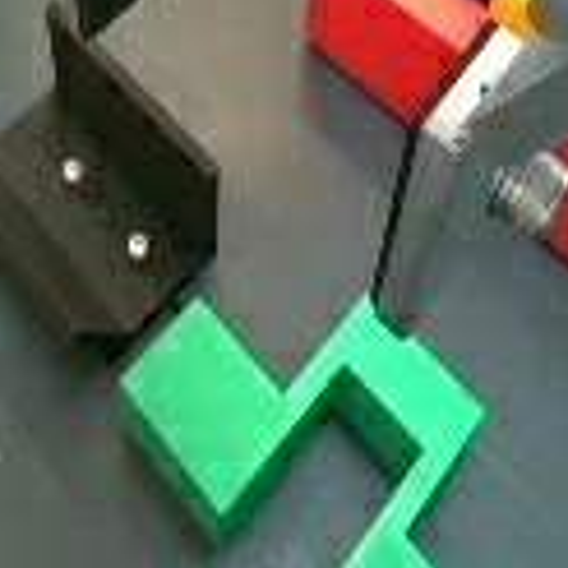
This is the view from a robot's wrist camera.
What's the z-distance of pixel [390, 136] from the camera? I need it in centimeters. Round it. 40 centimeters
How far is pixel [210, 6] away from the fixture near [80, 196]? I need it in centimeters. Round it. 14 centimeters
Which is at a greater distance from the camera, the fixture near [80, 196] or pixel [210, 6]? Pixel [210, 6]
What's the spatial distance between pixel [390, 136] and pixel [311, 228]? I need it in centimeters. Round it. 7 centimeters
